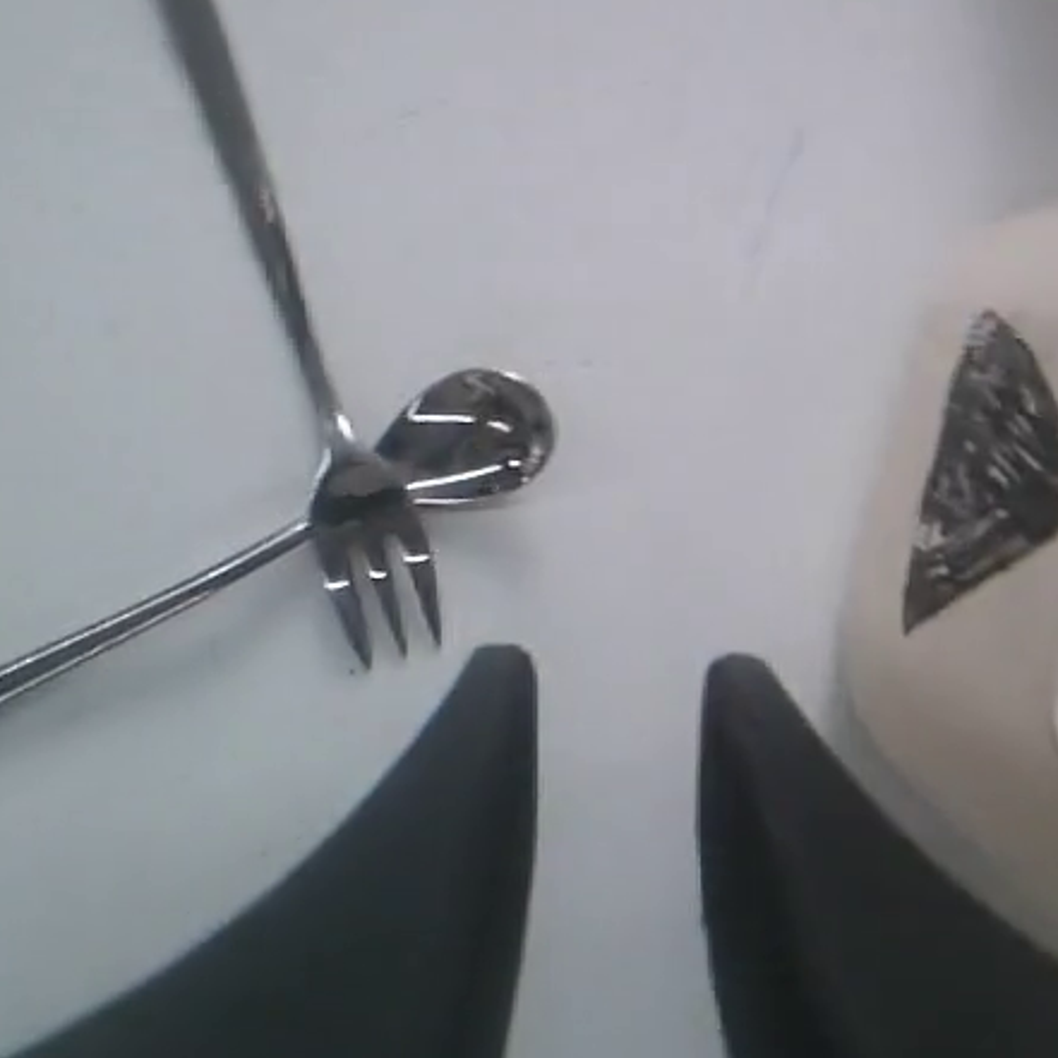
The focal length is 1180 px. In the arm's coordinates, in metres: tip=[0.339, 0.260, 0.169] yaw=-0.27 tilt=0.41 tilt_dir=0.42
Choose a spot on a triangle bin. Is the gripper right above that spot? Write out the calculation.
Triangle bin: at (1011, 469)
Where the gripper would land: (412, 550)
Gap right in the image ≈ 0.116 m
Gap up in the image ≈ 0.024 m
Image right, in the arm's axes = (cos(yaw), sin(yaw)) = (cos(-0.27), sin(-0.27)) = (0.964, -0.267)
Image up, in the arm's axes = (-sin(yaw), cos(yaw)) = (0.267, 0.964)
Move = gap right × image right + gap up × image up = 0.116 × (0.964, -0.267) + 0.024 × (0.267, 0.964) = (0.118, -0.008) m
Target = tip + move = (0.339, 0.260) + (0.118, -0.008) = (0.457, 0.252) m
Distance to move = √(0.118² + (-0.008)²) = 0.118 m
Lined up (within 0.02 m)? 0.118 ≥ 0.02, so no
